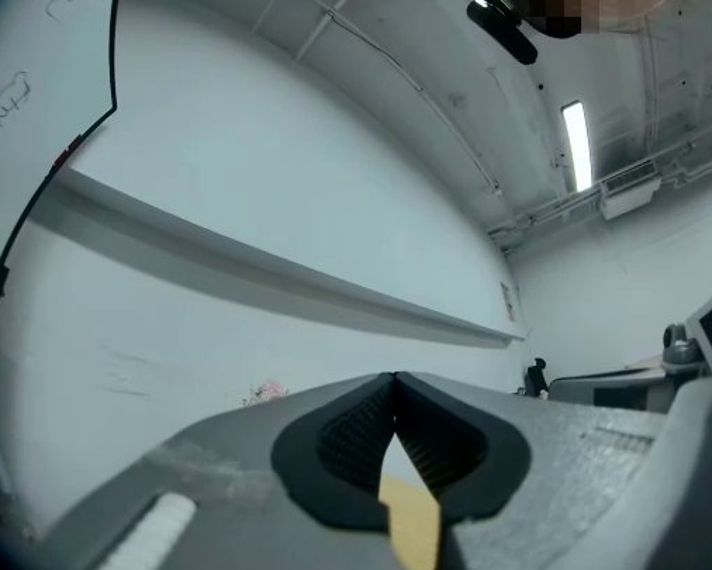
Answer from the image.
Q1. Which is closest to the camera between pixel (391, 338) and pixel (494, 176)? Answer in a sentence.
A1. Between pixel (494, 176) and pixel (391, 338), the nearer to the camera turns out to be pixel (391, 338).

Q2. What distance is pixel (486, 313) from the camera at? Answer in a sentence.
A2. From where the picture was taken, pixel (486, 313) is about 1.7 m away.

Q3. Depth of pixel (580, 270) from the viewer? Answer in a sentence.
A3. From the lens, pixel (580, 270) is about 2.1 m away.

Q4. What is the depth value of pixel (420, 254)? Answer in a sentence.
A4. The photo places pixel (420, 254) at a depth of 1.3 m.

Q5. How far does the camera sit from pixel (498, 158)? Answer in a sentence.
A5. From the viewpoint of this photo, pixel (498, 158) is 1.8 m away.

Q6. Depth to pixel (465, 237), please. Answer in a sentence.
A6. Pixel (465, 237) lies at roughly 2.0 m from the camera.

